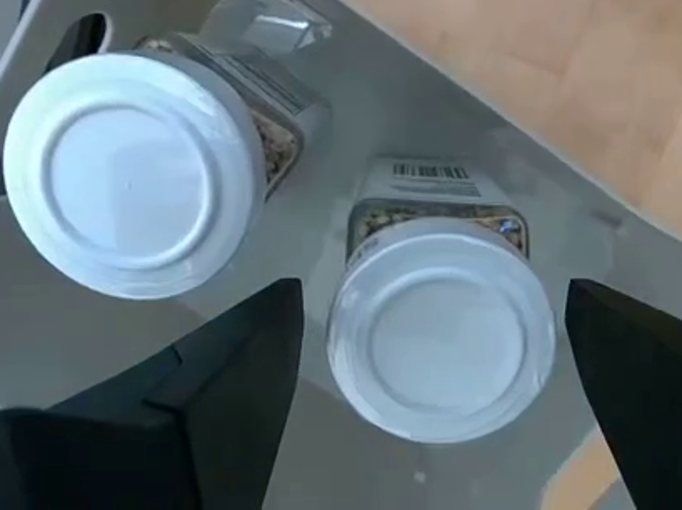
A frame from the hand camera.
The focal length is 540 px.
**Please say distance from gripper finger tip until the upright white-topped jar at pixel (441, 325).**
1.4 cm.

